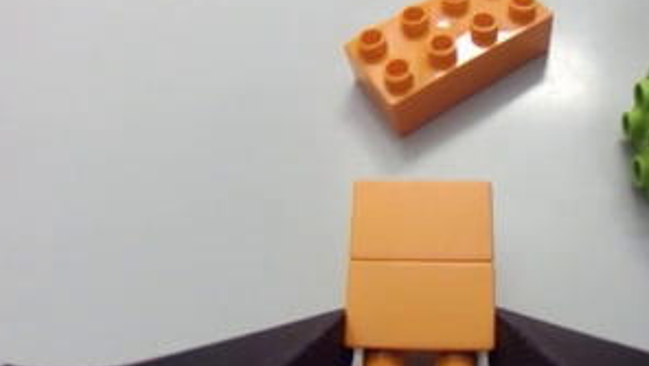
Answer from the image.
Prompt: is pixel (77, 60) more distant from the lens than the orange two-by-four brick at (450, 44)
Response: yes

Prompt: camera to pixel (373, 353) longer than camera to pixel (516, 358)?
Response: yes

Prompt: Find which of pixel (310, 112) and pixel (358, 283) lies farther from the camera.
Response: pixel (310, 112)

Prompt: how far away is pixel (60, 108) from the camera in this shot
Measure in centimeters. Say it as you would aloud.
Response: twenty-two centimetres

Prompt: what is distance between pixel (310, 112) and pixel (60, 108)
Measure in centimeters. Say it as you would aloud.
Response: fourteen centimetres

Prompt: What depth would a depth sensor at the camera report for pixel (237, 62) in centimeters? Say it as you would aloud.
Response: nineteen centimetres

